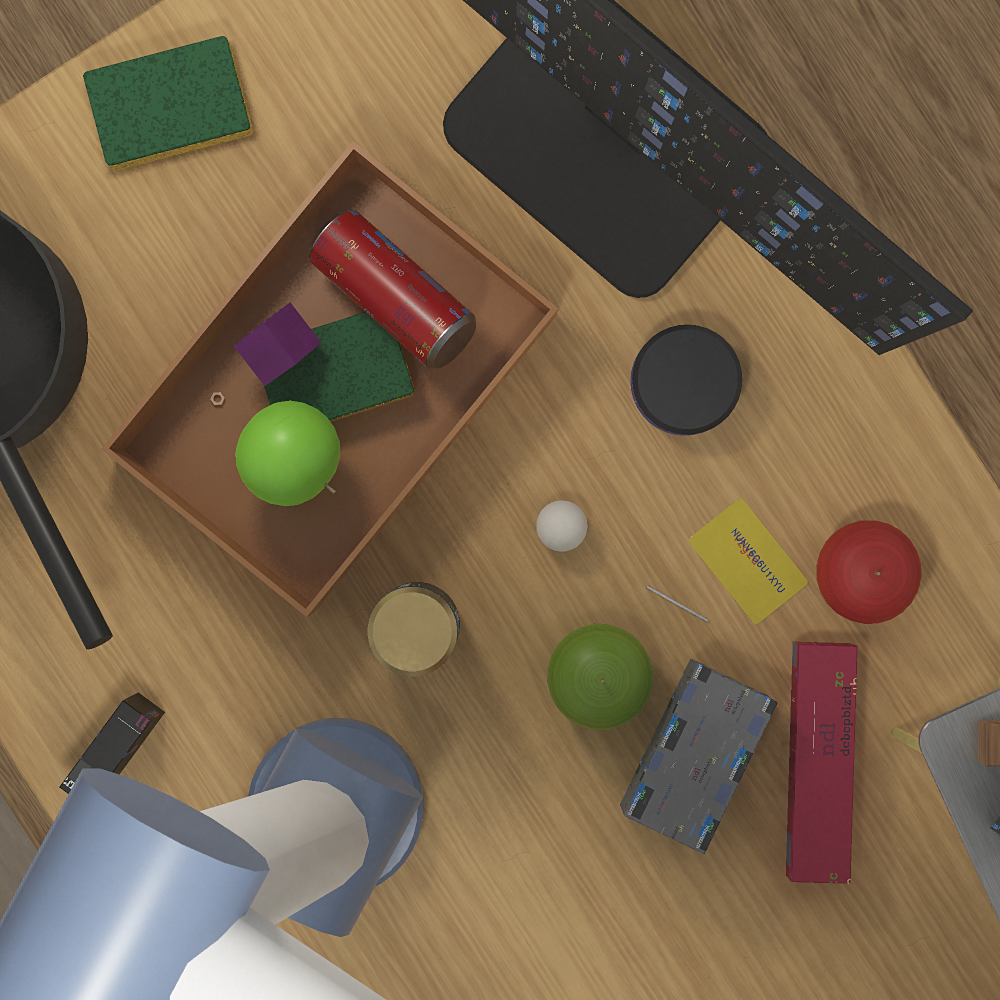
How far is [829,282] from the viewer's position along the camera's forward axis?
65.64 inches

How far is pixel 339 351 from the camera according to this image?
1.82 m

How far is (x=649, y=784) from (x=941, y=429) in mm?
364

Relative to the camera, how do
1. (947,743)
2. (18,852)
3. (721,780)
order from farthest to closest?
1. (18,852)
2. (721,780)
3. (947,743)

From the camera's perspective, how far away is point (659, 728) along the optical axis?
6.041ft

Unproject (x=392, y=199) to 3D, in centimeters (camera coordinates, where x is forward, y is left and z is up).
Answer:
(186.1, 8.4, 23.6)

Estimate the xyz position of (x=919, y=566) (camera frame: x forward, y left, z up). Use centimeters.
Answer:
(181.0, -32.0, -5.1)

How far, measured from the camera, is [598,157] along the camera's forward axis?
6.084 ft

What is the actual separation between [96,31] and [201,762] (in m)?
0.94

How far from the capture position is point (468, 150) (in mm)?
1854

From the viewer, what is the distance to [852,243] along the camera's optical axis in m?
1.50

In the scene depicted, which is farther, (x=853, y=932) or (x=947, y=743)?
(x=853, y=932)

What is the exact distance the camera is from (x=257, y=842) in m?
1.32

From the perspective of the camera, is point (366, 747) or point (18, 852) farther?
point (18, 852)

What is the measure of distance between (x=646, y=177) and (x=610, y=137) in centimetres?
4.2

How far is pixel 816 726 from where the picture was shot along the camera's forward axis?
182.6cm

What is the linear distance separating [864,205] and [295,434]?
3.064 ft

